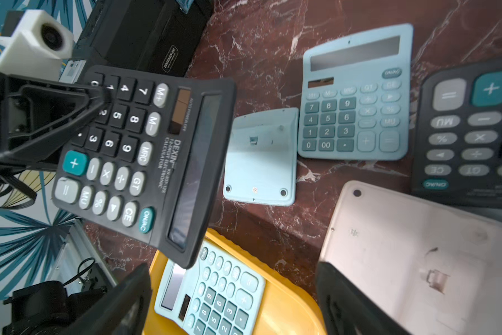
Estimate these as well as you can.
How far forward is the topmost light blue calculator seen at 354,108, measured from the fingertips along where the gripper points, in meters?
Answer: Around 0.181 m.
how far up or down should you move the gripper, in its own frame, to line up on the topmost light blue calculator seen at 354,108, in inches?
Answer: 1.6 in up.
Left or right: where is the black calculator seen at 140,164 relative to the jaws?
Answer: Left.
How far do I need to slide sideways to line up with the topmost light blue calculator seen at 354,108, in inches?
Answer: 6.0 in right.
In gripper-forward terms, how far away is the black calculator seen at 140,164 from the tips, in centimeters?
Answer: Around 6.0 cm.
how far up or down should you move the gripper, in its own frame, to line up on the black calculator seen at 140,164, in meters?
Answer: 0.026 m up.
